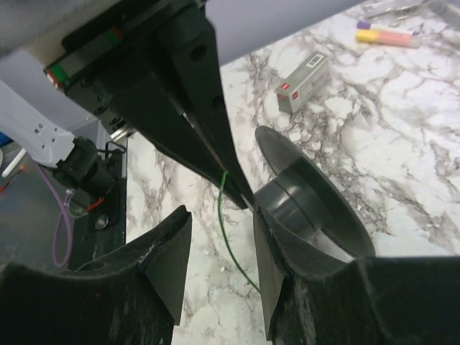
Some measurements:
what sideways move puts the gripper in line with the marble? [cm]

Right 25.3cm.

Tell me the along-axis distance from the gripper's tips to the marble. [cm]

27.3cm.

